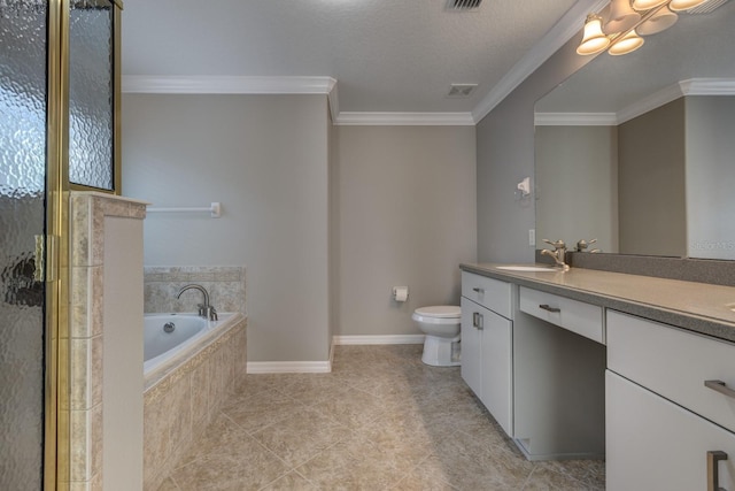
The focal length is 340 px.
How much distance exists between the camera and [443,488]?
137cm

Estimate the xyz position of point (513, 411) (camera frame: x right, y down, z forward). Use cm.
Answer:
(66, 75, 153)

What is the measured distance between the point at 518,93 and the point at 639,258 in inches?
60.7

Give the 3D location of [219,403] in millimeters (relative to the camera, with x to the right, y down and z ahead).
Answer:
(-886, 945, 2029)

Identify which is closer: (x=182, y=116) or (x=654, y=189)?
(x=654, y=189)

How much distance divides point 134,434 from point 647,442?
57.5 inches

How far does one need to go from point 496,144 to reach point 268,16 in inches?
77.9

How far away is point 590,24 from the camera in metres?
1.66

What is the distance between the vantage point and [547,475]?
1438 millimetres

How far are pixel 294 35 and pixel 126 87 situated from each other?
1.49m

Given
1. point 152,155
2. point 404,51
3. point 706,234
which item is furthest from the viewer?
point 152,155

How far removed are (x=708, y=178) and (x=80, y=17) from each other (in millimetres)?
2099

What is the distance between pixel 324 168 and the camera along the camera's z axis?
2648 millimetres

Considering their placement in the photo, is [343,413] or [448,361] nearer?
[343,413]

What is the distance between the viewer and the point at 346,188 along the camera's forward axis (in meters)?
3.29

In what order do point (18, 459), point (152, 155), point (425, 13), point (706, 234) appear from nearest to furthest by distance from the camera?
1. point (18, 459)
2. point (706, 234)
3. point (425, 13)
4. point (152, 155)

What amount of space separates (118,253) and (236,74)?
6.59 ft

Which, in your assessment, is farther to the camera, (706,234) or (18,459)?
(706,234)

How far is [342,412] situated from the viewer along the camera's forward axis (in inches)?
78.4

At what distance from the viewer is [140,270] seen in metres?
1.13

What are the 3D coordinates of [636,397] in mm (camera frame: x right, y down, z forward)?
(666, 375, 835)

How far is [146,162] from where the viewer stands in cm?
262

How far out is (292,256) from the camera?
265cm
